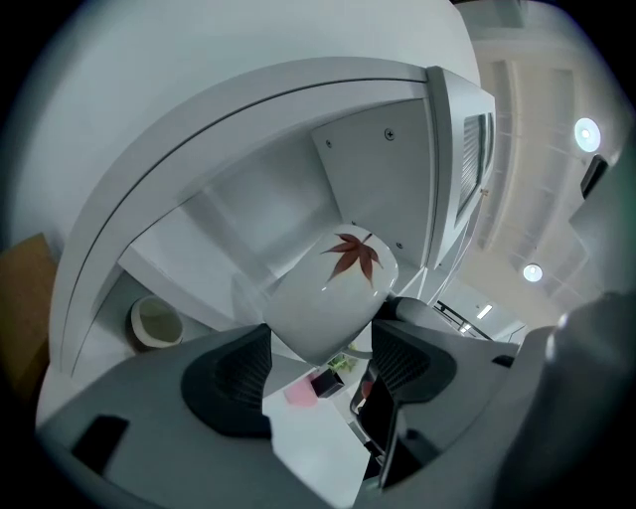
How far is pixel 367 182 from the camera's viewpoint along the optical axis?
0.744 ft

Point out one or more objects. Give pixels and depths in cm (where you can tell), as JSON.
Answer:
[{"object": "small pale bowl", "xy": [156, 322]}, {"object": "red maple leaf", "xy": [351, 255], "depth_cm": 9.8}]

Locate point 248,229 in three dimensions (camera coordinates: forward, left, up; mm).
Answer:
(294, 146, 48)

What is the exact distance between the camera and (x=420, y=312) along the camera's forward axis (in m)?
0.089

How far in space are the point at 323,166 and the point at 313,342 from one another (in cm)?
33.7

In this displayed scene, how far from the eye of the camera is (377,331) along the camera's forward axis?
79 millimetres

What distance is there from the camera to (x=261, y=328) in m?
0.075

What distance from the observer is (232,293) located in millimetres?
117

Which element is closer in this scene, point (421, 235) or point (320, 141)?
point (421, 235)

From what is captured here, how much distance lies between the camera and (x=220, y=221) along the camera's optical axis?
0.833 feet

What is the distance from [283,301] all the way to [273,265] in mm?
297

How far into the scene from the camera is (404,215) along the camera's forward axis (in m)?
0.204

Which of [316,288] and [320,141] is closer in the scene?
[316,288]

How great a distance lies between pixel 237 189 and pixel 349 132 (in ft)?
0.707

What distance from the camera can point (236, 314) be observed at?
10.0 centimetres

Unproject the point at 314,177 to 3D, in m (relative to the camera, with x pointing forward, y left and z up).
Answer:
(0.314, 0.010, 0.167)

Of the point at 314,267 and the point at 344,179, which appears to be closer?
the point at 314,267

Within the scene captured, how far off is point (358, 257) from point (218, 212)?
275mm
